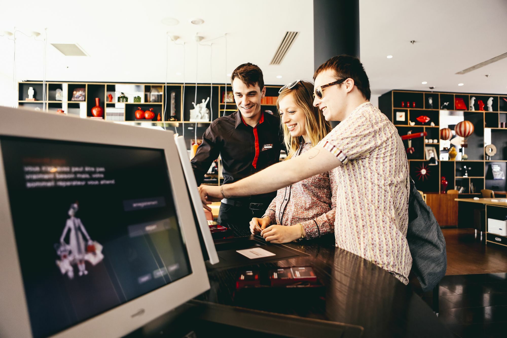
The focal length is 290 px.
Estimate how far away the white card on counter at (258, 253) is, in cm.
99.7
